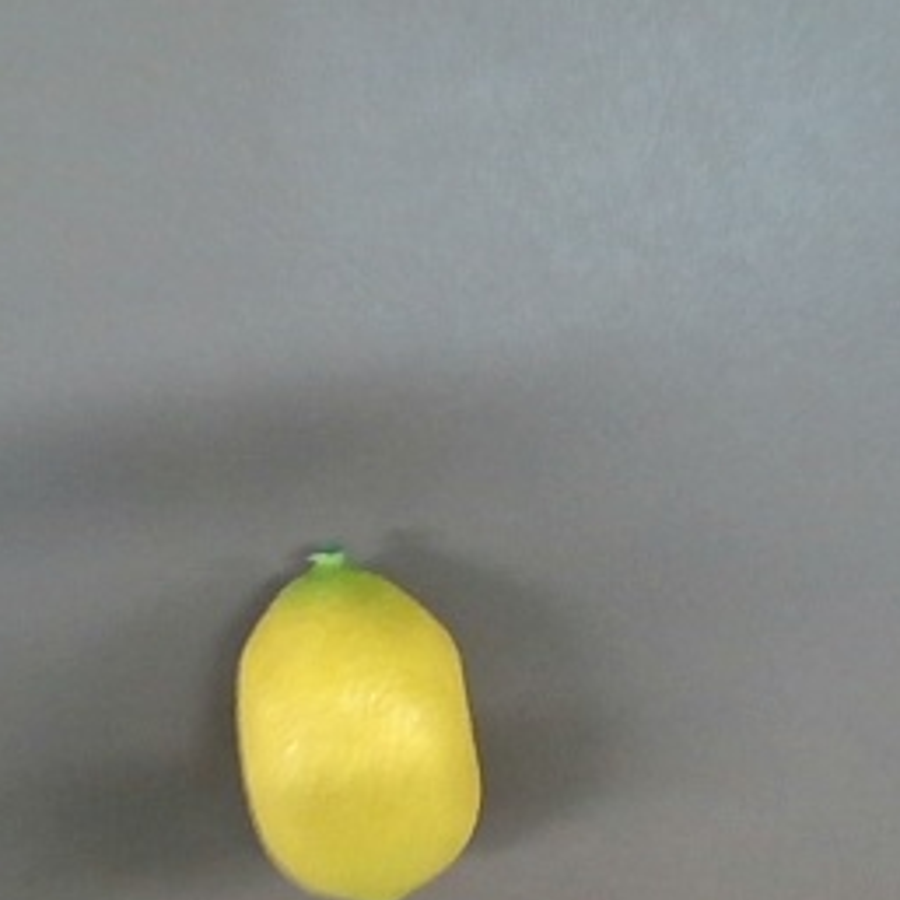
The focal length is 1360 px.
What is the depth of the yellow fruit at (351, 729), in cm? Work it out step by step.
Actual size ≈ 5.8 cm
Endpoints: (238, 748), (466, 710)
Apparent size = sqrt((466 - 238)^2 + (748 - 710)^2) = 231 px
Depth = focal length * actual size / apparent size = 1360 * 5.8 / 231 = 34.1 cm
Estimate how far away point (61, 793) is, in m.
0.39
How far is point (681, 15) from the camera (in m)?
0.35
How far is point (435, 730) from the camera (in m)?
0.34
